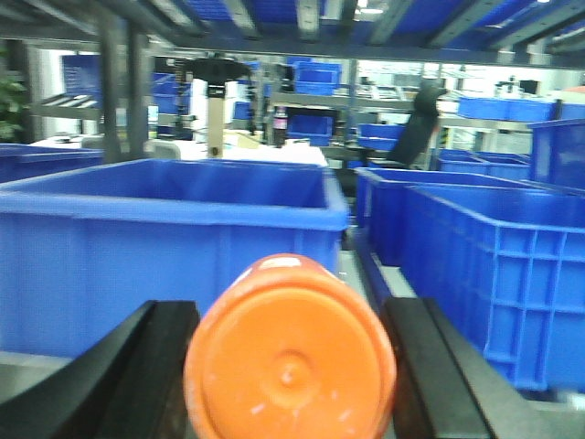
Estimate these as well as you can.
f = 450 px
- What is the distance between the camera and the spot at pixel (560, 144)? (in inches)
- roughly 42.8 in
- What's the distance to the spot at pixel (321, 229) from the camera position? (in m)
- roughly 0.393 m
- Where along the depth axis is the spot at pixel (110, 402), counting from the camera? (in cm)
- roughly 8.2 cm
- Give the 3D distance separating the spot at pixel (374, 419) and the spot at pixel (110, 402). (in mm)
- roughly 51 mm
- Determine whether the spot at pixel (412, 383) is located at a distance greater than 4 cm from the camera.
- yes
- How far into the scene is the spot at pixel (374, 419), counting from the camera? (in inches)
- roughly 3.6 in
